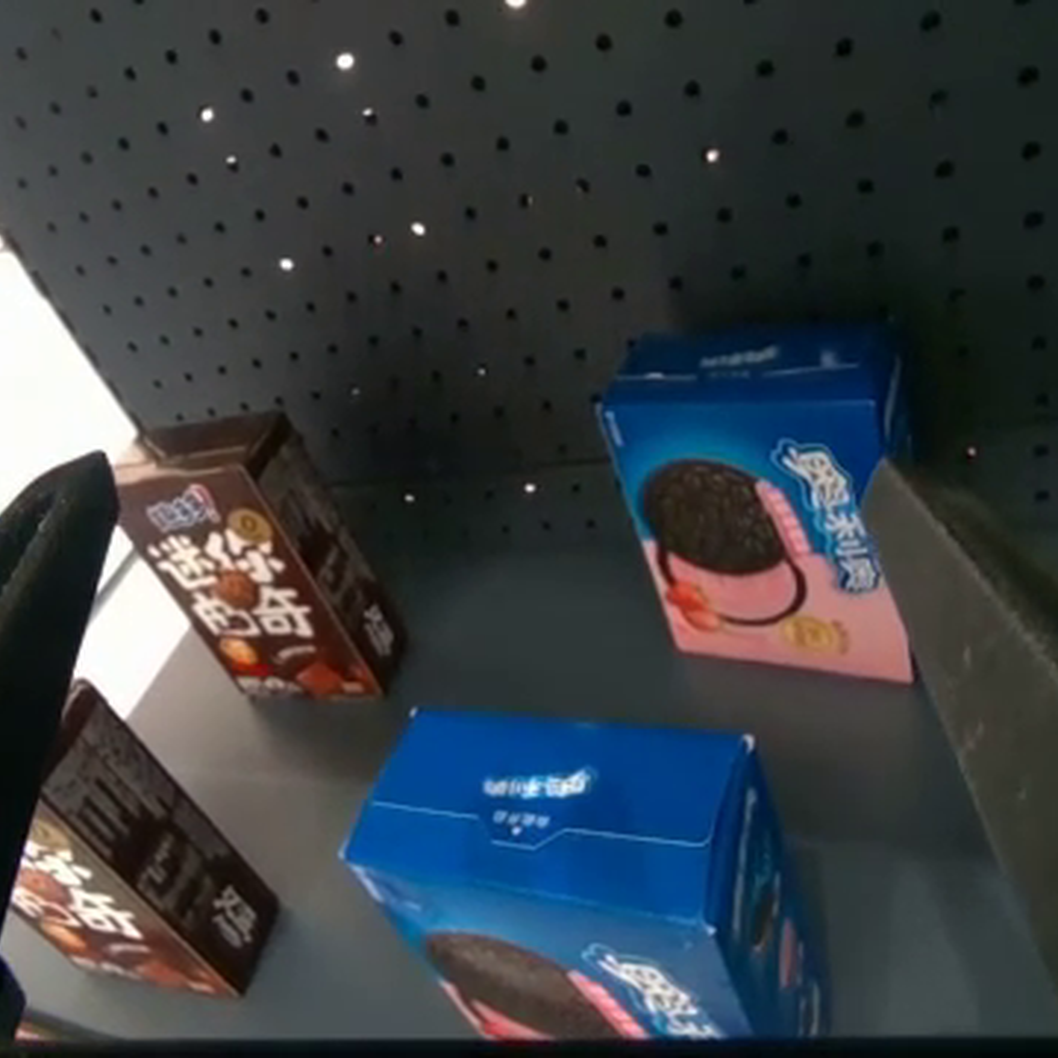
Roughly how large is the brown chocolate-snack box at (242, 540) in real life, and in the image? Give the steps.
Physical span ~ 15.6 cm
Opposite edges: (179, 427), (329, 694)
Span in the image = sqrt((329 - 179)**2 + (694 - 427)**2) = 306 px
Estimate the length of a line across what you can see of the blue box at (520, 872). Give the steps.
Physical span ~ 11.1 cm
Opposite edges: (357, 872), (792, 872)
Span in the image = 792 - 357 = 435 px
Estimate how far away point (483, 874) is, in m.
0.228
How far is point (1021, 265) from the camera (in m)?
0.342
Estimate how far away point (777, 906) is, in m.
0.242
